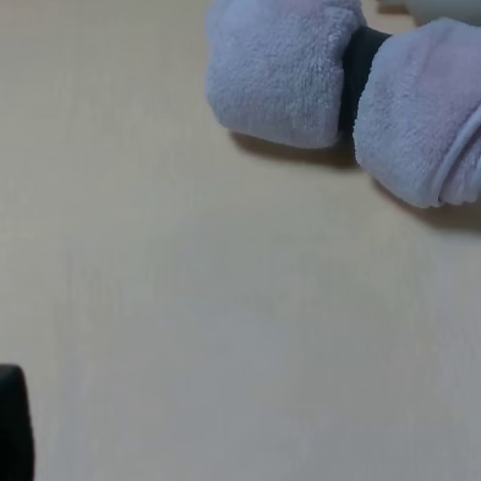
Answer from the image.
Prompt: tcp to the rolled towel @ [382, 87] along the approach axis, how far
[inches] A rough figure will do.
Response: 11

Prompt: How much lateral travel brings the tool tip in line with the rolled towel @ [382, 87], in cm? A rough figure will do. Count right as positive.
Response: 4

